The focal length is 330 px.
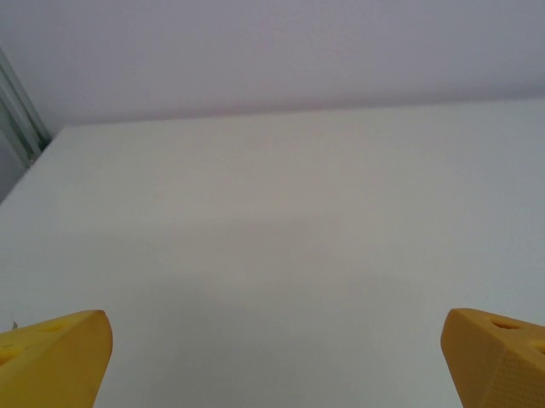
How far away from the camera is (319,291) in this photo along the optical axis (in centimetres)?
25.0

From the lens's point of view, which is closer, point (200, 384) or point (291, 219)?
point (200, 384)

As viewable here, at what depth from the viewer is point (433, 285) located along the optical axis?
9.82 inches

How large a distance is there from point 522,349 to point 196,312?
0.208 m

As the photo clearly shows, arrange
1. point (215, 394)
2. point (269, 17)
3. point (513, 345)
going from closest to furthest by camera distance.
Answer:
point (513, 345) → point (215, 394) → point (269, 17)

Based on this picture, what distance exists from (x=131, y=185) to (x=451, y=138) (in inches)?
14.61

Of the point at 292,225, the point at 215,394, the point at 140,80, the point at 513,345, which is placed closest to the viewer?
the point at 513,345

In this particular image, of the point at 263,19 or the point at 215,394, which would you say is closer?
the point at 215,394

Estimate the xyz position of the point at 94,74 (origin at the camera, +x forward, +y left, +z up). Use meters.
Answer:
(0.407, 0.216, 0.160)

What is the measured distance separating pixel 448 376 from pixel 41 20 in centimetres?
50.0

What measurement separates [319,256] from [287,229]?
0.130 feet

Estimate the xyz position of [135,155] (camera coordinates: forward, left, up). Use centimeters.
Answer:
(39.0, 15.7, 5.6)

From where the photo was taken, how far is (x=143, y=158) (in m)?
0.387

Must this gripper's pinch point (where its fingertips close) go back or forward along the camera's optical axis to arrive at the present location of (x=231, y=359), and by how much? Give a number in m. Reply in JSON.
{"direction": "forward", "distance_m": 0.121}

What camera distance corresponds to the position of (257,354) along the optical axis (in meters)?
0.216

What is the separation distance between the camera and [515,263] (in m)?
0.261

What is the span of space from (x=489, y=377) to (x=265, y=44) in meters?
0.389

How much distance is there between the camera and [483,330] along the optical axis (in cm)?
7.7

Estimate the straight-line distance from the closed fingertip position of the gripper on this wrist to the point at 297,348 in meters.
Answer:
0.140

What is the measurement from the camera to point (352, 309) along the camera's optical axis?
0.780ft

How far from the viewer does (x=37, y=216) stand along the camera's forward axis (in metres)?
0.318

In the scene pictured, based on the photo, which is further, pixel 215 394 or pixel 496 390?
pixel 215 394

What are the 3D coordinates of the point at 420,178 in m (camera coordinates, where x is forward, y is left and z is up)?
(0.345, -0.156, 0.027)

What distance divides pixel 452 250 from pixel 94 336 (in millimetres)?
271

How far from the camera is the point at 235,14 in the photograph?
1.196 ft

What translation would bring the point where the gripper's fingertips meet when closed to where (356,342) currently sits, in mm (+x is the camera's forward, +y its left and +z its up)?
(126, -55, -57)

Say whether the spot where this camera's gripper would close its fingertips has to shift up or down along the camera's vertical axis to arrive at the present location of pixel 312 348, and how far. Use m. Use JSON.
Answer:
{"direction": "down", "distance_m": 0.060}
